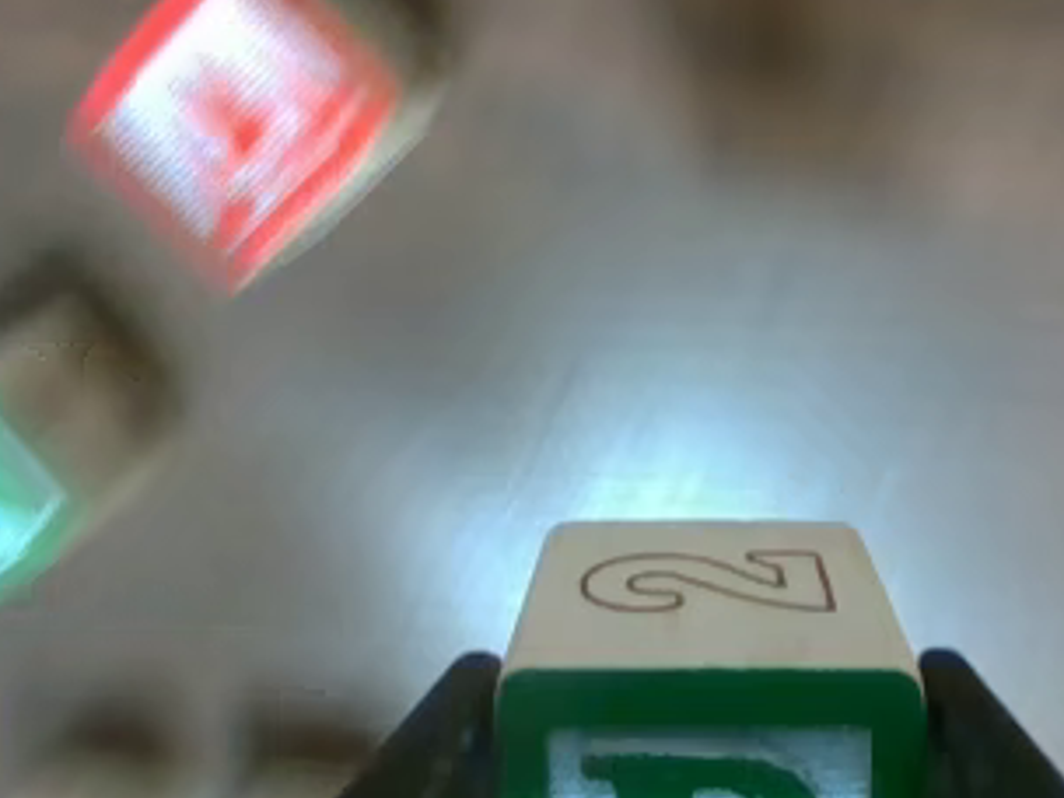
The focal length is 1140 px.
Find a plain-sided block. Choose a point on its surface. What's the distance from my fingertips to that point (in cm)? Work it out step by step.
Where the fingertips would meet: pixel (673, 721), depth ≈ 9.5 cm
Plain-sided block: pixel (712, 698), depth ≈ 7.9 cm
Forward = object depth - fingertip depth = 7.9 - 9.5 = -1.6 cm
Right of the fingertips ≈ 0.3 cm
Down from the fingertips ≈ -0.7 cm
Distance = √(forward² + right² + down²) = √((-1.6)² + 0.3² + (-0.7)²) = 1.8 cm
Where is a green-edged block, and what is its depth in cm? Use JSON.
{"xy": [712, 789], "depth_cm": 7.9}
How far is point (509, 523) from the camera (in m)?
0.189
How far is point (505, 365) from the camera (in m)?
0.180
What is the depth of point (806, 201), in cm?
17.0
